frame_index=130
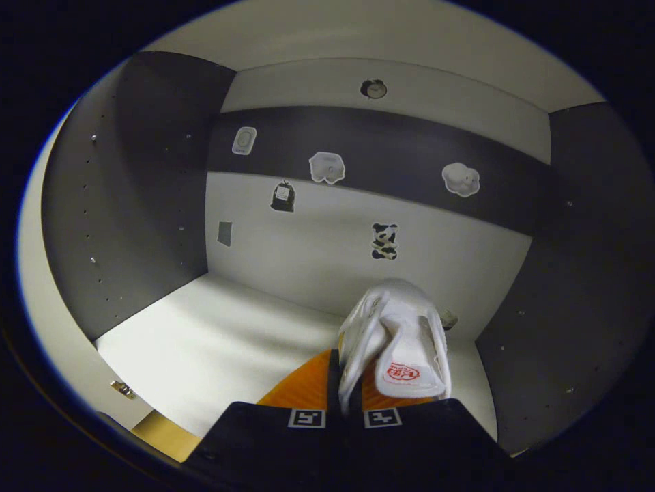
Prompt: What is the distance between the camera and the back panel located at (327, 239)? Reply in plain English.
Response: Seen from the camera, the back panel located at (327, 239) lies at a depth of 0.281 metres.

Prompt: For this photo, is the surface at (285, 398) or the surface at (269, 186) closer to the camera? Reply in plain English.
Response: Looking at the surface at (285, 398) and the surface at (269, 186), the camera sits closer to the surface at (285, 398).

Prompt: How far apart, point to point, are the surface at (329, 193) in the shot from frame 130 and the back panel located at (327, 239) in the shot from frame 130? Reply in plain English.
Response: The straight-line distance between the surface at (329, 193) in the shot from frame 130 and the back panel located at (327, 239) in the shot from frame 130 is 0.066 metres.

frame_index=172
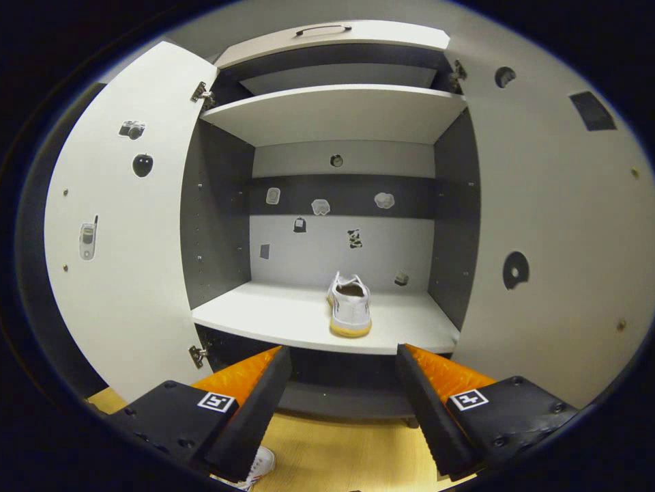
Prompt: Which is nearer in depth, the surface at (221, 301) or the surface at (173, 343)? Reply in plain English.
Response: Out of the surface at (221, 301) and the surface at (173, 343), closest to the camera is the surface at (173, 343).

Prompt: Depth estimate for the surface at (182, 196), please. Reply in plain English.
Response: The estimated depth of the surface at (182, 196) from the camera is 0.326 metres.

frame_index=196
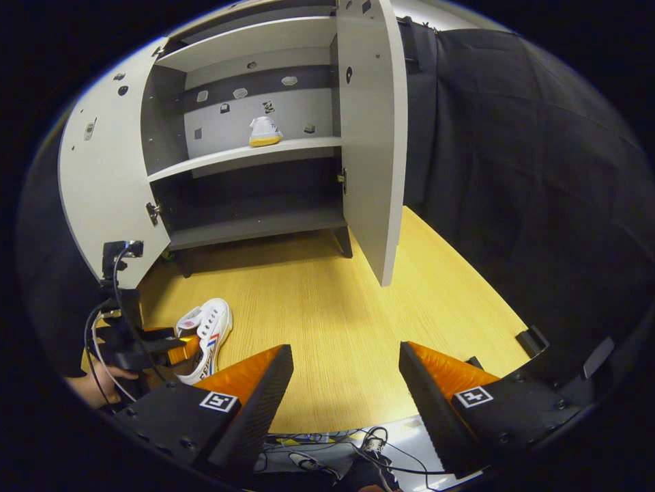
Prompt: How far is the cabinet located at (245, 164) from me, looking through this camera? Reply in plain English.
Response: Seen from the camera, the cabinet located at (245, 164) lies at a depth of 0.656 metres.

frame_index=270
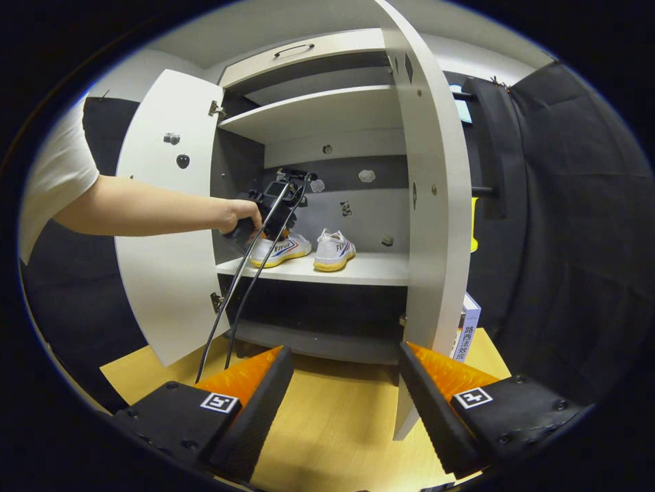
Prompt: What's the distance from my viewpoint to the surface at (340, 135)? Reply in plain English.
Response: The range from the camera to the surface at (340, 135) is 0.626 metres.

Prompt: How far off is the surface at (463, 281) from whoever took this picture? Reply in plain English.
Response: From the viewpoint of this photo, the surface at (463, 281) is 0.103 metres away.

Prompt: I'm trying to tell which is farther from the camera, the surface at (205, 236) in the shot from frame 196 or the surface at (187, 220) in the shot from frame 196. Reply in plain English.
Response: Of the surface at (205, 236) in the shot from frame 196 and the surface at (187, 220) in the shot from frame 196, the camera is farther from the surface at (187, 220) in the shot from frame 196.

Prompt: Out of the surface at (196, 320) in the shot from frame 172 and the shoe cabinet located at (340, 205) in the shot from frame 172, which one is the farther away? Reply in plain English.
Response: Between the surface at (196, 320) in the shot from frame 172 and the shoe cabinet located at (340, 205) in the shot from frame 172, the one lying at greater depth is the shoe cabinet located at (340, 205) in the shot from frame 172.

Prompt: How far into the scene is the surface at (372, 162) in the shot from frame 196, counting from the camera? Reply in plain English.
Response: The image puts the surface at (372, 162) in the shot from frame 196 at a depth of 0.249 metres.

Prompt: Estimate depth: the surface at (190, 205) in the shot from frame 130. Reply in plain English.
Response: The depth of the surface at (190, 205) in the shot from frame 130 is 0.295 metres.

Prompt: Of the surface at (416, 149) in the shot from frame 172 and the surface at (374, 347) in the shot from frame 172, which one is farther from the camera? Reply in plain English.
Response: Comparing the surface at (416, 149) in the shot from frame 172 and the surface at (374, 347) in the shot from frame 172, the more distant object is the surface at (416, 149) in the shot from frame 172.

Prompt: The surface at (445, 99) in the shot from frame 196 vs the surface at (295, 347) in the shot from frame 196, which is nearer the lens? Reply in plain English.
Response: Measured from the camera, the closer of the surface at (445, 99) in the shot from frame 196 and the surface at (295, 347) in the shot from frame 196 is the surface at (295, 347) in the shot from frame 196.

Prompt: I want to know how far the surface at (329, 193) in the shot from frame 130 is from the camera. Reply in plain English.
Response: The surface at (329, 193) in the shot from frame 130 has a depth from the camera of 0.259 metres.

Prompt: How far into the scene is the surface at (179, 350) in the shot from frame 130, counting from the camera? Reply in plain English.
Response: The surface at (179, 350) in the shot from frame 130 lies at roughly 0.190 metres from the camera.

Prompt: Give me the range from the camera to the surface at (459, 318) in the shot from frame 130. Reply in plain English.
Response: The surface at (459, 318) in the shot from frame 130 appears at a camera distance of 0.259 metres.

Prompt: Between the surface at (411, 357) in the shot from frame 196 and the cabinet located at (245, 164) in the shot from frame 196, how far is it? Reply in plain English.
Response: The direct distance between the cabinet located at (245, 164) in the shot from frame 196 and the surface at (411, 357) in the shot from frame 196 works out to 0.749 metres.

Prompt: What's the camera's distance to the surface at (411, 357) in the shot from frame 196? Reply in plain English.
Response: The image puts the surface at (411, 357) in the shot from frame 196 at a depth of 0.110 metres.

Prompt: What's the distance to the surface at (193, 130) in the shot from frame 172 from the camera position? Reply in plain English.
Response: The camera sees the surface at (193, 130) in the shot from frame 172 at a depth of 0.306 metres.

